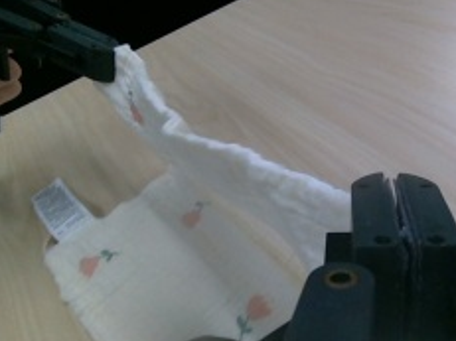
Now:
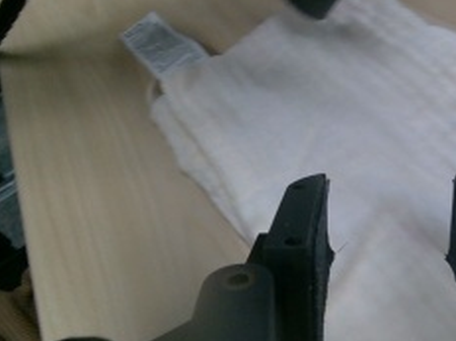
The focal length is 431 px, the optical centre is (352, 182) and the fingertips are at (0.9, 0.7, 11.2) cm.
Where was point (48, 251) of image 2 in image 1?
out of view
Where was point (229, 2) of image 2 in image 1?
[114, 171]
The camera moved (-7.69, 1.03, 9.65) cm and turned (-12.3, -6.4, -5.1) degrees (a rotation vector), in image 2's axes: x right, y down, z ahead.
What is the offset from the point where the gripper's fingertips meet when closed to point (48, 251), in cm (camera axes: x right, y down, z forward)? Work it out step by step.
Match in image 1: out of view, so can't triangulate
Estimated depth ≈ 19.8 cm
Right of the camera = (x - centre x) × depth / focal length = (48 - 352) × 19.8 / 431 = -14.0 cm
Down from the camera = (y - centre y) × depth / focal length = (251 - 182) × 19.8 / 431 = 3.2 cm
Offset = (right, down, depth) - fingertips = (-14.0, 3.2, 19.8) - (0.9, 0.7, 11.2) = (-14.9, 2.5, 8.6) cm
Between the fingers? no
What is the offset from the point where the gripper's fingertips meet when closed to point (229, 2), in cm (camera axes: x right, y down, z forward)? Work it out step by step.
Match in image 1: (114, 171)
Lens distortion: small
With the camera's turn undone = (114, 171) rotated by (12.3, 6.4, 5.1) degrees = (173, 61)
Disparity in y = 61 - 2 = 59 px
Pixels from centre = 61 - 182 = -121 px
Depth = (focal length × move down - pixels from centre × move ahead) / disparity = (431 × 1.03 - (-121) × 9.65) / 59 = (443.93 - (-1167.65)) / 59 = 1611.58 / 59 = 27.3 cm
Right of the camera = (x - centre x) × depth / focal length = (229 - 352) × 27.3 / 431 = -7.8 cm
Down from the camera = (y - centre y) × depth / focal length = (2 - 182) × 27.3 / 431 = -11.4 cm
Offset = (right, down, depth) - fingertips = (-7.8, -11.4, 27.3) - (0.9, 0.7, 11.2) = (-8.7, -12.1, 16.1) cm
Between the fingers? no
